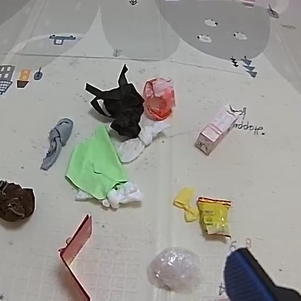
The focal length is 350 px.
Input: What depth would a depth sensor at the camera report for the red-orange wrapper @ x=160, y=98 in centimeters? Round it. Reply in plain English.
Output: I'd say 75 cm.
Input: What depth would a depth sensor at the camera report for the black bag @ x=118, y=104 in centimeters? Round it. Reply in plain English.
Output: I'd say 73 cm.
Input: What depth would a depth sensor at the camera report for the folded red card @ x=80, y=237 in centimeters? Round it. Reply in plain English.
Output: I'd say 57 cm.
Input: What depth would a depth sensor at the camera report for the yellow snack packet @ x=214, y=218 in centimeters? Round it. Reply in plain English.
Output: I'd say 64 cm.
Input: What depth would a depth sensor at the camera report for the grey sock @ x=58, y=142 in centimeters? Round it. Reply in plain English.
Output: I'd say 69 cm.
Input: What depth would a depth sensor at the camera report for the spot at x=203, y=160 in centimeters? Round it. Reply in plain English.
Output: I'd say 74 cm.
Input: How much farther away does the pink carton @ x=217, y=130 sit than the brown crumpled ball @ x=12, y=202 in centimeters? Round it. Reply in plain English.
Output: It's 17 cm deeper.
Input: From the camera, how far is the green cloth @ x=95, y=164 in centimeters? Round it. Reply in plain English.
Output: About 69 cm from the camera.
